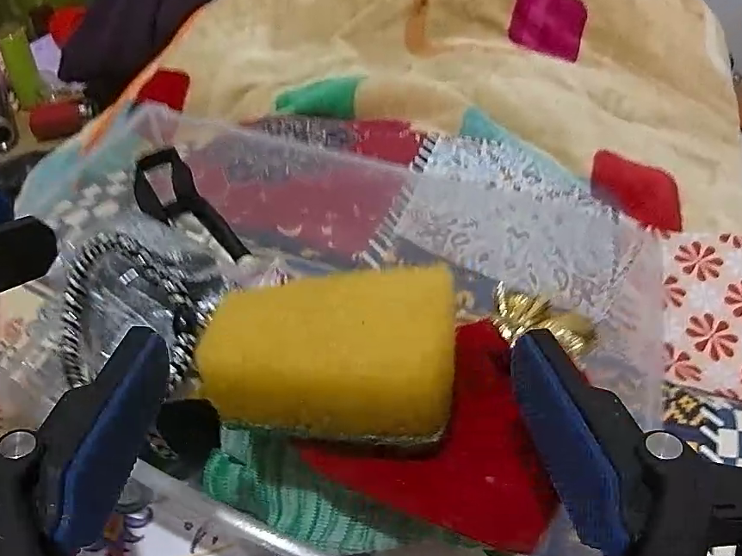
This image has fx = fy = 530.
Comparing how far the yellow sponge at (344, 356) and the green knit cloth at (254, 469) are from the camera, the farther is the green knit cloth.
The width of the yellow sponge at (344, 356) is 4.2 centimeters.
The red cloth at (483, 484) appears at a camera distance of 11.1 centimeters.
